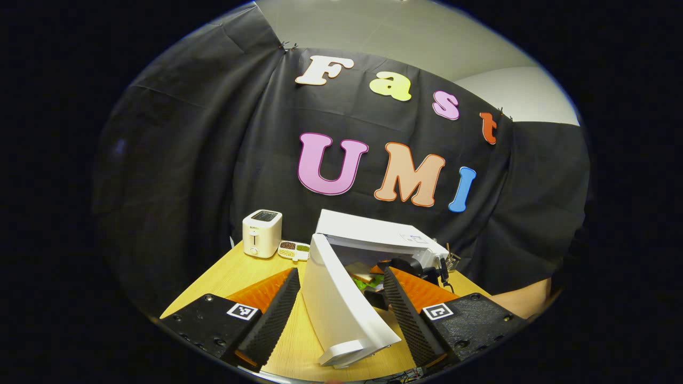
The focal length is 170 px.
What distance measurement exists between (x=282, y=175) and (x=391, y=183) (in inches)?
19.89

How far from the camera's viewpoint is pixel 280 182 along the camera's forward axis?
74.7 cm

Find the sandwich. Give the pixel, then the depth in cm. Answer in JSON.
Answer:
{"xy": [363, 278], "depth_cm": 46.0}

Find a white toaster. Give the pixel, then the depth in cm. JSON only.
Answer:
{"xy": [261, 233], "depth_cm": 50.3}

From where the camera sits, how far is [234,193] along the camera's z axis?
2.253 feet

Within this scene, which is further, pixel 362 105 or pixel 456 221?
pixel 456 221

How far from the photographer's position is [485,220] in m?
0.842

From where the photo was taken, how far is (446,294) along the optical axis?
3.30 inches

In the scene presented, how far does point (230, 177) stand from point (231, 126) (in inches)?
10.44

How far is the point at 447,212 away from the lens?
0.816 m

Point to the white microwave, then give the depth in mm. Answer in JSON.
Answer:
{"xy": [373, 232], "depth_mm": 477}

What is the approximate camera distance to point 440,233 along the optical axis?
2.753ft

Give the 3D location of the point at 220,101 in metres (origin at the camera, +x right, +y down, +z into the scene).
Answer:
(-0.499, -0.443, 0.460)

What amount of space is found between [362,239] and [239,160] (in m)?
0.664

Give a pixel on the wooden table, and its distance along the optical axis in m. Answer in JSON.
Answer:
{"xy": [229, 274], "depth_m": 0.379}

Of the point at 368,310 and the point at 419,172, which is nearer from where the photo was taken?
the point at 368,310

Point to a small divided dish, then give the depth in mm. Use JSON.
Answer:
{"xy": [293, 249], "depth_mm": 621}

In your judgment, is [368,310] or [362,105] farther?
[362,105]

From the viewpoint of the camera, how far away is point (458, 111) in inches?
29.25

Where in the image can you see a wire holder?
[452, 258]

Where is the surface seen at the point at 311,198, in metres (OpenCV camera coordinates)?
(-0.139, 0.012, 0.768)

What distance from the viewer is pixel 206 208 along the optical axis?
0.541 m

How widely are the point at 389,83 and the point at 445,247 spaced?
1.120 m
